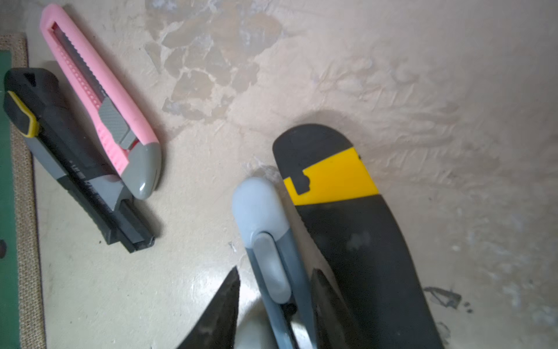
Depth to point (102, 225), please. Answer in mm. It's 126 mm away.
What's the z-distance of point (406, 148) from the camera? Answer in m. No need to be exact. About 0.10 m from the camera.
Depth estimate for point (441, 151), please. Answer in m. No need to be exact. It's about 0.10 m away.
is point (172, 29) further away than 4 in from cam yes
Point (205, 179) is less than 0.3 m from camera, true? yes
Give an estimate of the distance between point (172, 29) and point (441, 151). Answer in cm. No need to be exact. I get 18 cm.
